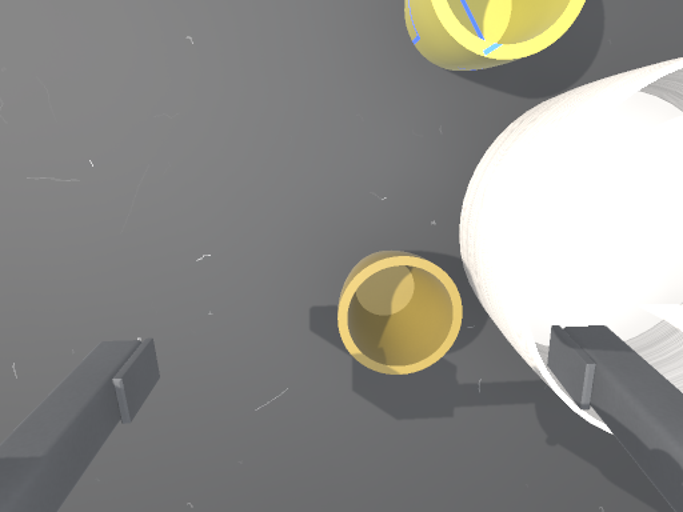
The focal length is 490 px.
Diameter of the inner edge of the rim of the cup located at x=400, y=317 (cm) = 4.1
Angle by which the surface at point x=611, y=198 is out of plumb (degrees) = 90
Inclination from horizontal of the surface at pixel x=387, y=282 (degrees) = 0
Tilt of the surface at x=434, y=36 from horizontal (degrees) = 89
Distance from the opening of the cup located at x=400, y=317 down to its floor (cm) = 3.8
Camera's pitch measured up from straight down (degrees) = 14
